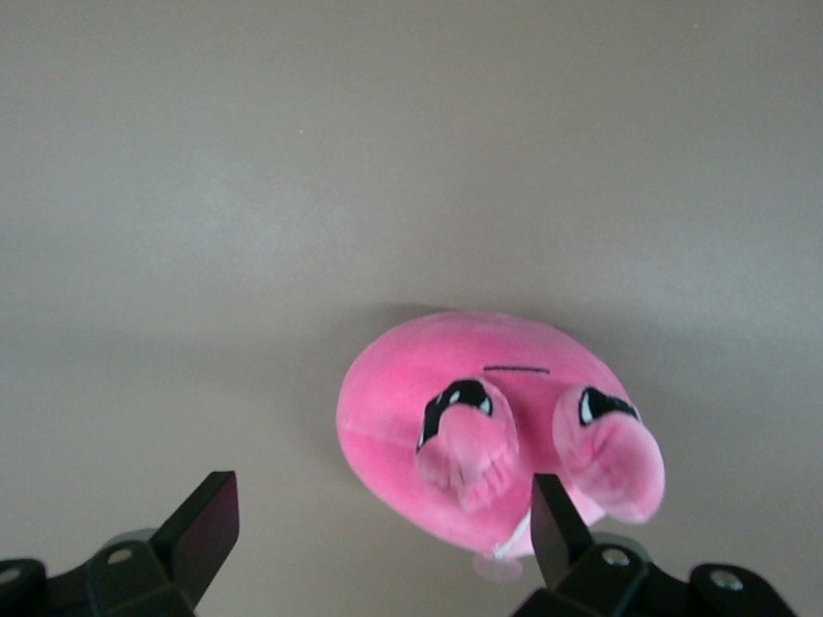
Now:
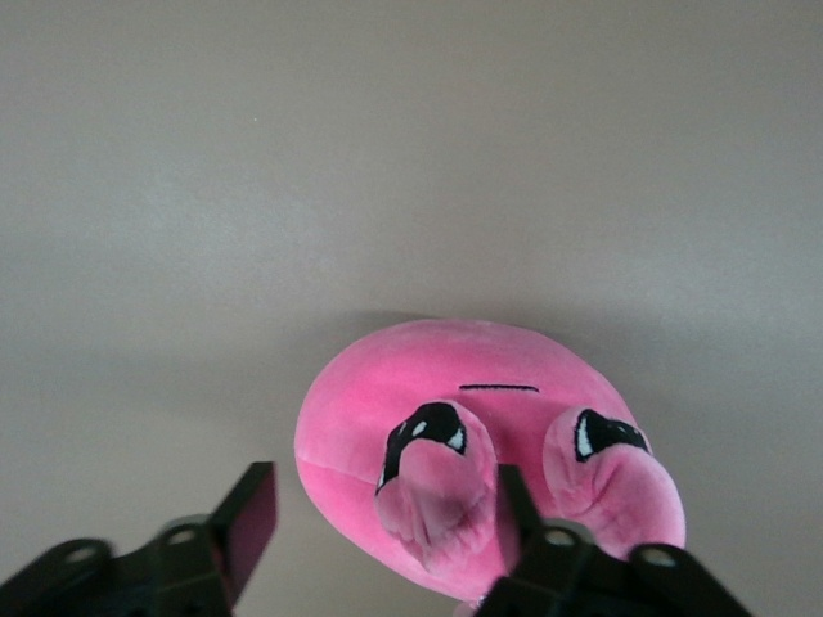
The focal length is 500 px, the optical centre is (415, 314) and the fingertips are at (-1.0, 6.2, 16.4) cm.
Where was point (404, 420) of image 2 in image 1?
[440, 393]
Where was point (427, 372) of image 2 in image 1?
[456, 355]
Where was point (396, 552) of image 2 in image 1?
[427, 505]
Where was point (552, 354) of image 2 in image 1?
[561, 343]
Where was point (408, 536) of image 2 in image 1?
[444, 483]
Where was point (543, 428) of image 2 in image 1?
[553, 402]
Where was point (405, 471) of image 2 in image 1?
[444, 429]
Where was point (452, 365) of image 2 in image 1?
[477, 350]
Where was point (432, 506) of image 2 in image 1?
[467, 454]
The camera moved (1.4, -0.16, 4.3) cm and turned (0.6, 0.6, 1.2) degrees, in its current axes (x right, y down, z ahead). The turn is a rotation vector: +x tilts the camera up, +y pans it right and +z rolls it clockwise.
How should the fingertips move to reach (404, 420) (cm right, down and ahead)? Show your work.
In image 1: (440, 393)
Lens distortion: small
With the camera's turn undone = (440, 393) rotated by (-0.6, -0.6, -1.2) degrees = (436, 398)
Shift in x = 436 - 404 = 32 px
Pixels from centre = 436 - 415 = 21 px
Depth = (focal length * move right - pixels from centre * move ahead) / shift = (500 * 1.4 - 21 * 4.3) / 32 = (700 - 90.3) / 32 = 609.7 / 32 = 19.1 cm
Right of the camera = (x - centre x) * depth / focal length = (404 - 415) * 19.1 / 500 = -0.4 cm
Down from the camera = (y - centre y) * depth / focal length = (420 - 314) * 19.1 / 500 = 4.0 cm
Offset = (right, down, depth) - fingertips = (-0.4, 4.0, 19.1) - (-1.0, 6.2, 16.4) = (0.6, -2.2, 2.7) cm
Would closing now pinch that exact spot? no
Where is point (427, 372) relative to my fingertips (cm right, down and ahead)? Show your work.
In image 1: (456, 355)
Lens distortion: small
With the camera's turn undone = (456, 355) rotated by (-0.6, -0.6, -1.2) degrees = (452, 359)
Shift in x = 452 - 427 = 25 px
Pixels from centre = 452 - 415 = 37 px
Depth = (focal length * move right - pixels from centre * move ahead) / shift = (500 * 1.4 - 37 * 4.3) / 25 = (700 - 159.1) / 25 = 540.9 / 25 = 21.6 cm
Right of the camera = (x - centre x) * depth / focal length = (427 - 415) * 21.6 / 500 = 0.5 cm
Down from the camera = (y - centre y) * depth / focal length = (372 - 314) * 21.6 / 500 = 2.5 cm
Offset = (right, down, depth) - fingertips = (0.5, 2.5, 21.6) - (-1.0, 6.2, 16.4) = (1.5, -3.7, 5.2) cm
Would closing now pinch that exact spot? no
